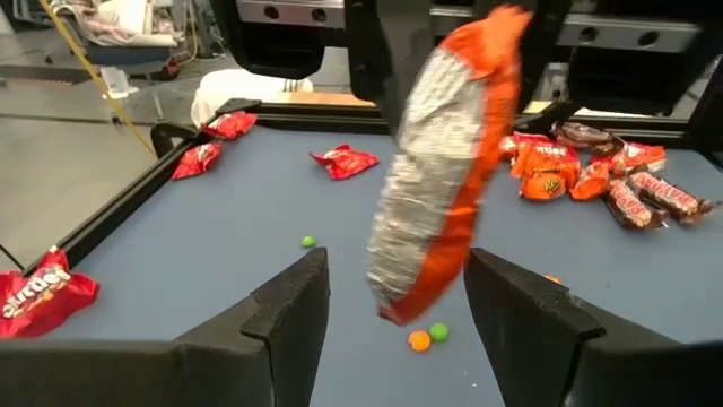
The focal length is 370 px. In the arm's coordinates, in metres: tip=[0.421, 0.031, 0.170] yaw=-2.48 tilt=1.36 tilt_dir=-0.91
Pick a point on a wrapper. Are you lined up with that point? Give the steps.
Wrapper: at (427, 181)
Going straight down, the gripper lands at: (398, 270)
Offset right in the picture ≈ 0.005 m
Offset up in the picture ≈ -0.014 m, after correcting for the viewing angle (in raw pixels, the point is above the landing spot)
Picture right, in the arm's axes = (cos(yaw), sin(yaw)) = (cos(-2.48), sin(-2.48)) = (-0.789, -0.614)
Picture up, in the arm's axes = (-sin(yaw), cos(yaw)) = (0.614, -0.789)
Move = offset right × picture right + offset up × picture up = 0.005 × (-0.789, -0.614) + (-0.014) × (0.614, -0.789) = (-0.013, 0.008) m
New position = tip + move = (0.421, 0.031) + (-0.013, 0.008) = (0.408, 0.039) m
Distance to move = √((-0.013)² + 0.008²) = 0.015 m
Lined up (within 0.02 m)? 0.015 < 0.02, so yes
